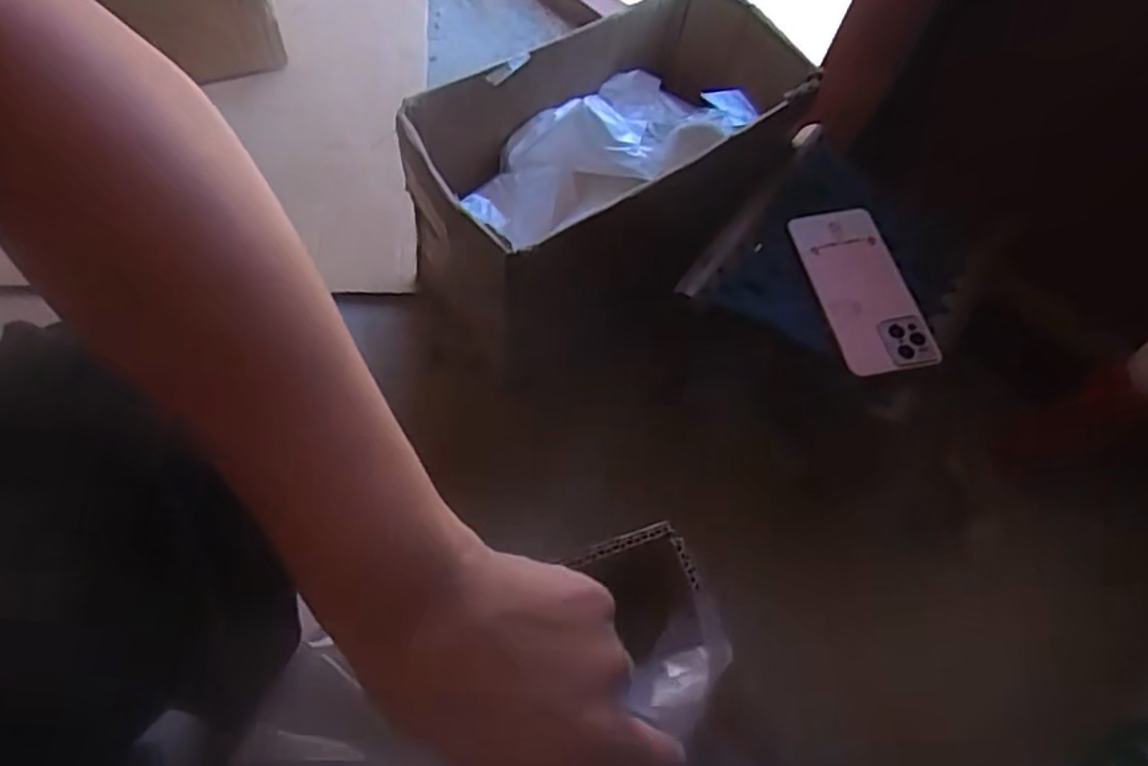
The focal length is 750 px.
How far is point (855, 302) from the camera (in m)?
0.627
